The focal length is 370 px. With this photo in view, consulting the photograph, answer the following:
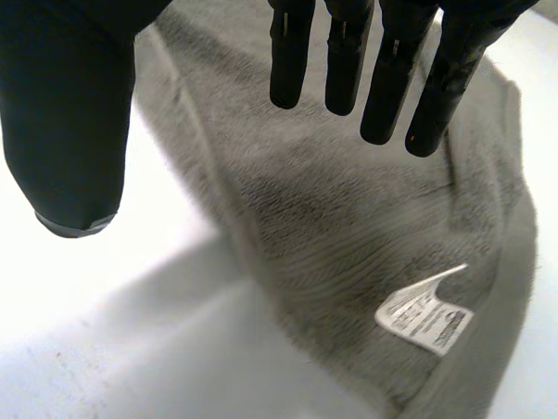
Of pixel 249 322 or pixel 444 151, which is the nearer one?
pixel 249 322

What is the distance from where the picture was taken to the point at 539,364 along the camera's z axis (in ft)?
0.605

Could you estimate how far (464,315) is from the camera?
193 mm

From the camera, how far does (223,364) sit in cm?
15.2

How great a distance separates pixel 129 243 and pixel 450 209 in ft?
0.642

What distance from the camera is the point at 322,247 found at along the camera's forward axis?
0.655 ft

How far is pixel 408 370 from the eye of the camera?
0.170 m

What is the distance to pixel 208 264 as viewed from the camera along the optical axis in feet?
0.577

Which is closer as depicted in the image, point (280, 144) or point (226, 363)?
point (226, 363)

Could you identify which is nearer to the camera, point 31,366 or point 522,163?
point 31,366

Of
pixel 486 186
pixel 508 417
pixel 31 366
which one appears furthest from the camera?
pixel 486 186

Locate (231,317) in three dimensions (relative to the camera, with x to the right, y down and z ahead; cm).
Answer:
(-2.1, 4.8, 16.4)

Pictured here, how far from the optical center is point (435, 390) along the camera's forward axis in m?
0.165

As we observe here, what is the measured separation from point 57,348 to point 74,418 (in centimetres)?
2.7

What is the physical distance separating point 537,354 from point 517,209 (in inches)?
4.22

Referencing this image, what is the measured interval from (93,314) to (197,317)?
4.3cm

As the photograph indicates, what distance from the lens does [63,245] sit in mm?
166

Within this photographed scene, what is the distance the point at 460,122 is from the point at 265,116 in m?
0.170

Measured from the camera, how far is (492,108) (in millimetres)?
334

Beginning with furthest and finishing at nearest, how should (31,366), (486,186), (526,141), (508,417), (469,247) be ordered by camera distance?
(526,141) → (486,186) → (469,247) → (508,417) → (31,366)

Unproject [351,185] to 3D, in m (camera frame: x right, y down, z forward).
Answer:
(0.046, -0.015, 0.232)

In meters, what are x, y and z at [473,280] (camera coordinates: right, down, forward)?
(0.112, 0.041, 0.208)

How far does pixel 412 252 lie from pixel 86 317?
0.170m
